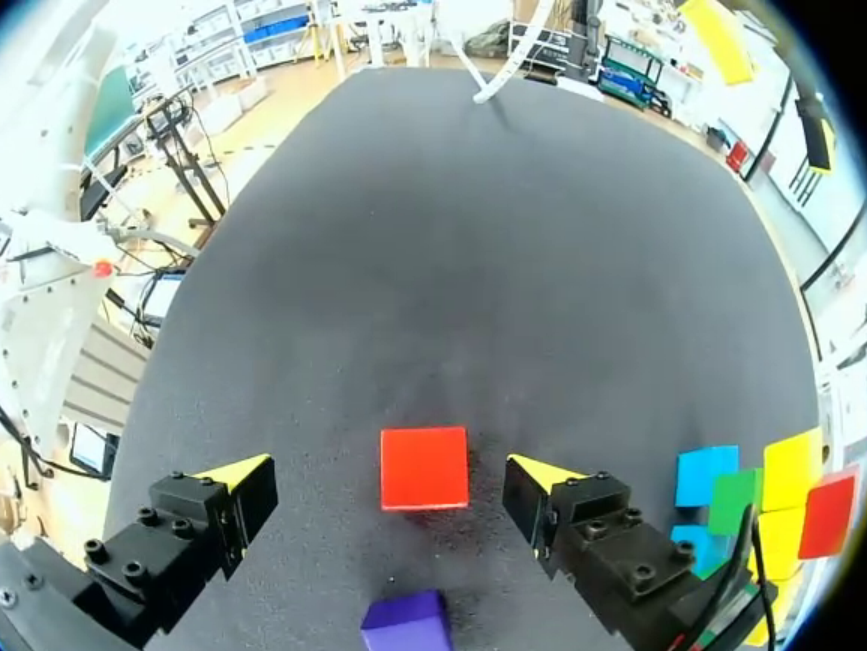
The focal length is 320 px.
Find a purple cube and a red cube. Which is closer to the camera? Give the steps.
Purple cube: at (416, 621), depth ≈ 8.0 cm
Red cube: at (423, 458), depth ≈ 10.6 cm
Comparison: 8.0 < 10.6
Answer: purple cube
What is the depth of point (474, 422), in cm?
13.8
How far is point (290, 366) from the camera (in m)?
0.154
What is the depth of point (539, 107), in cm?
26.4
